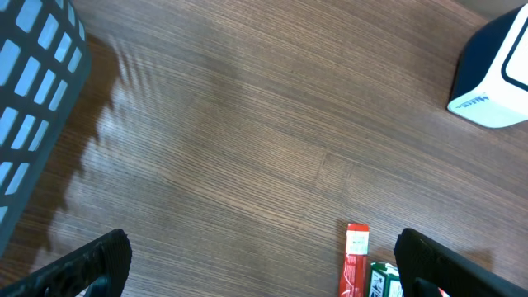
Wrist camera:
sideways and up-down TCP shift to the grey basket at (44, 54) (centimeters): left: 15.7 and up: 5.0
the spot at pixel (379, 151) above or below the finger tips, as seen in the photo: above
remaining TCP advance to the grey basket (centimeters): 12.9
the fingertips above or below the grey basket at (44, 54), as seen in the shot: below
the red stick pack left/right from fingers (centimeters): right: 10.2
